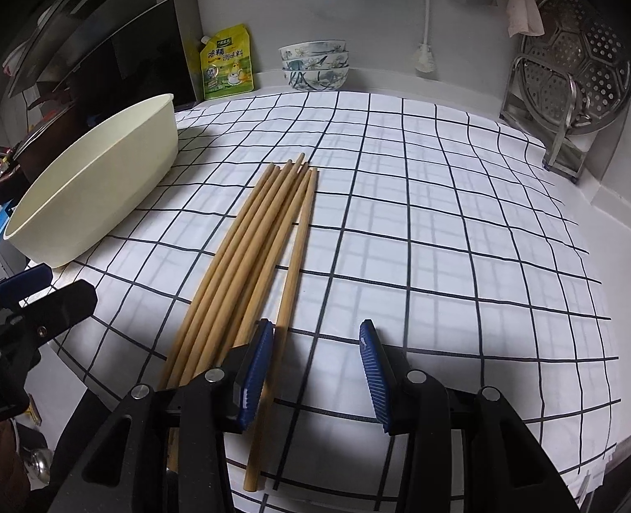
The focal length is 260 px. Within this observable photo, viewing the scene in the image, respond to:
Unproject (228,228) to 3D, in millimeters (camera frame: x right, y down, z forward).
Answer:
(-65, -22, 184)

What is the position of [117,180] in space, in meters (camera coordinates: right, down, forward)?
(-0.176, -0.071, 0.168)

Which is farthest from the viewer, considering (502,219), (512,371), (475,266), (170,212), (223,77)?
(223,77)

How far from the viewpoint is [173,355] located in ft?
0.394

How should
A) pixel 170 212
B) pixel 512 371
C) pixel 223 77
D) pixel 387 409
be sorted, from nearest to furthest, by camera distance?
pixel 387 409, pixel 512 371, pixel 170 212, pixel 223 77

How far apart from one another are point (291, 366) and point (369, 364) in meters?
0.043

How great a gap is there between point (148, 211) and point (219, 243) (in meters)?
0.108

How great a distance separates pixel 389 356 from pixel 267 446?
0.072 meters

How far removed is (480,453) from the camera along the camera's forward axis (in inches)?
1.66

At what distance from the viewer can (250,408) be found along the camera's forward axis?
0.223 feet

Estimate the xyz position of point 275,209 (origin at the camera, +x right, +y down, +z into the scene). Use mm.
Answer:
(-30, -35, 187)

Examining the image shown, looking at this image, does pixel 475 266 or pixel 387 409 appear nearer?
pixel 387 409

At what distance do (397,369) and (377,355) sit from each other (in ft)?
0.036

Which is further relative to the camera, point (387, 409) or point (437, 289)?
point (437, 289)

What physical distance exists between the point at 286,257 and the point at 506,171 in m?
0.273

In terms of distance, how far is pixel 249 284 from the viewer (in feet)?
0.492

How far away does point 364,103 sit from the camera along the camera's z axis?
1.016 ft

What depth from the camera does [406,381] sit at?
0.072 m

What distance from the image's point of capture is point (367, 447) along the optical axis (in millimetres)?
90

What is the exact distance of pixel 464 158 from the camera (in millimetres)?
240

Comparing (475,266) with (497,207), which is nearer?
(475,266)

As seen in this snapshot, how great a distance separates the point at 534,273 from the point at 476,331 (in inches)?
3.27

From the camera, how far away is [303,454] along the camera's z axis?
90 millimetres
